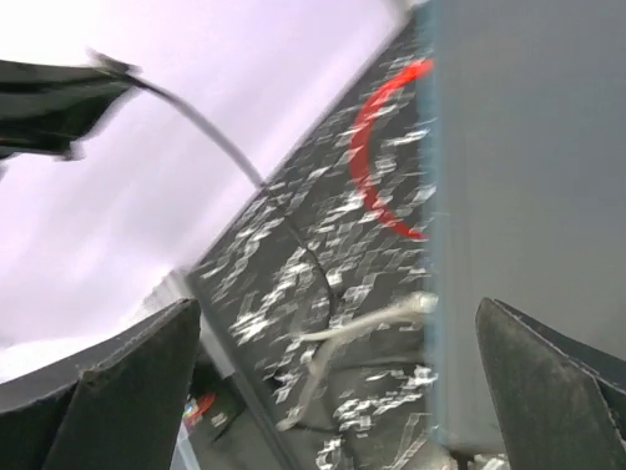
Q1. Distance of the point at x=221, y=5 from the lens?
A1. 84.7 centimeters

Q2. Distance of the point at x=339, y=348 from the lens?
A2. 67.5 centimeters

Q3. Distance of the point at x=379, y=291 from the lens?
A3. 68.2 centimeters

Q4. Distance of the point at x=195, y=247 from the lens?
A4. 103.4 centimeters

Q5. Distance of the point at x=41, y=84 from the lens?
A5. 41.6 centimeters

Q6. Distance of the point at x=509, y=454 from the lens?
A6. 11.6 centimeters

